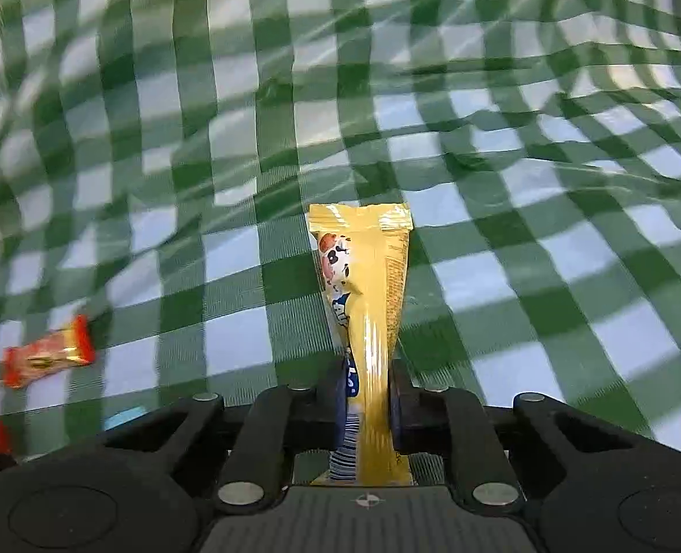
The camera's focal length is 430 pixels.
Query: What distance is point [14, 287] from the camera at?
Result: About 9.7 inches from the camera.
Query: What distance is point [529, 213] from the camera at?
Result: About 8.4 inches from the camera.
Query: What distance is point [503, 125] from the camera at?
Result: About 10.4 inches from the camera.
Query: What distance is point [309, 121] from the camera at?
Result: About 11.0 inches from the camera.
Query: What distance is point [673, 285] from the camera at?
Result: About 6.4 inches from the camera.
Query: What distance is point [39, 443] from the camera at?
Result: About 6.7 inches from the camera.
